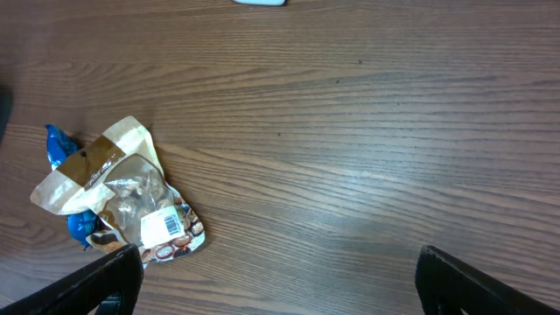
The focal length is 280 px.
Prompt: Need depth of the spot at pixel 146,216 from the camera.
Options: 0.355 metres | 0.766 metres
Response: 0.355 metres

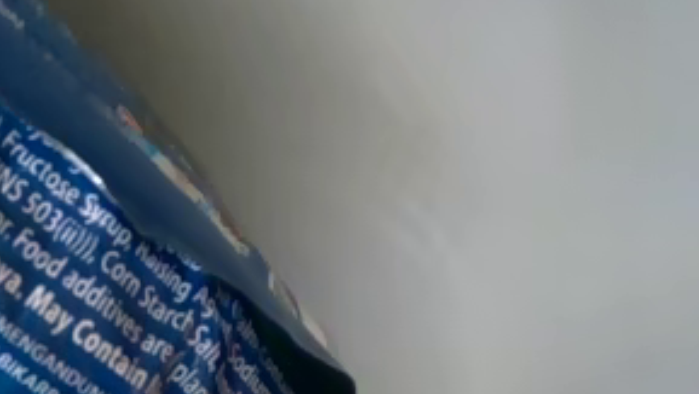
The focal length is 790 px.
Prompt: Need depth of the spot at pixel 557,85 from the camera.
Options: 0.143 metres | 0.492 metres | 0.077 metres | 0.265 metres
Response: 0.143 metres

